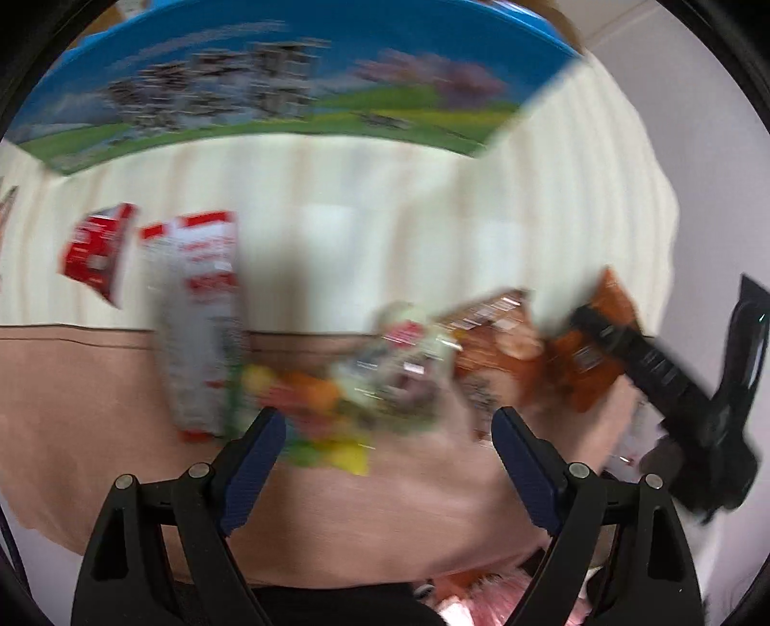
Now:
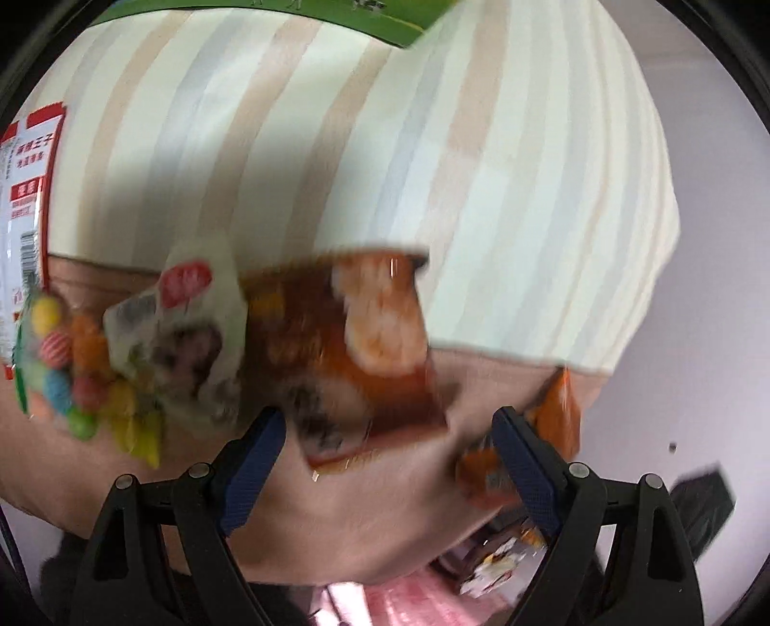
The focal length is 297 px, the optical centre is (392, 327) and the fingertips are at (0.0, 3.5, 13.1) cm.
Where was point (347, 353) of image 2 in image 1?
[502, 354]
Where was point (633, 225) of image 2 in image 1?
[637, 228]
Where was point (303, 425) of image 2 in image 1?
[479, 407]
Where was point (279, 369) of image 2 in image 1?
[463, 372]
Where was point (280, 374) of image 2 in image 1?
[461, 376]
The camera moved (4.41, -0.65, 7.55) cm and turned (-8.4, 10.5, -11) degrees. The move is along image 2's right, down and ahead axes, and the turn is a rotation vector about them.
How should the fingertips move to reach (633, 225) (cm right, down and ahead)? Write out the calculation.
In image 1: (637, 228)
Lens distortion: too large to triangulate
Depth ≈ 15.6 cm
Right of the camera ≈ 17.9 cm
Down from the camera ≈ -7.6 cm
Offset = (right, down, depth) − fingertips = (17.9, -7.6, 15.6) − (0.0, 3.5, 13.1) = (17.9, -11.1, 2.5) cm
Would the fingertips close on that exact spot? no
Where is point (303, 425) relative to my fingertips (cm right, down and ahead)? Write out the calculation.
In image 1: (479, 407)
Lens distortion: too large to triangulate
Depth ≈ 11.6 cm
Right of the camera ≈ -3.7 cm
Down from the camera ≈ 4.1 cm
Offset = (right, down, depth) − fingertips = (-3.7, 4.1, 11.6) − (0.0, 3.5, 13.1) = (-3.7, 0.6, -1.5) cm
Would the fingertips close on that exact spot? maybe
